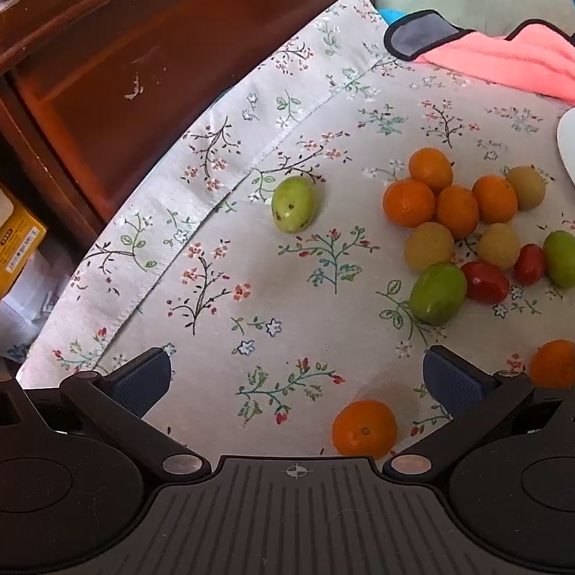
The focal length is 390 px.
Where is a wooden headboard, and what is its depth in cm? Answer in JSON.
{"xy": [94, 66], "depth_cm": 18.6}
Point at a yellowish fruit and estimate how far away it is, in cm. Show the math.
Location: (429, 245)
Edges: (421, 224), (434, 264)
Apparent span = √((434 - 421)² + (264 - 224)²) = 42 px
Actual span ≈ 2.3 cm
Depth = focal length × actual span / apparent span = 390 × 2.3 / 42 = 21.4 cm
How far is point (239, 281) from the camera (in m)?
0.230
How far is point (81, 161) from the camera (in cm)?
21.4
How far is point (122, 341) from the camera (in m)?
0.215
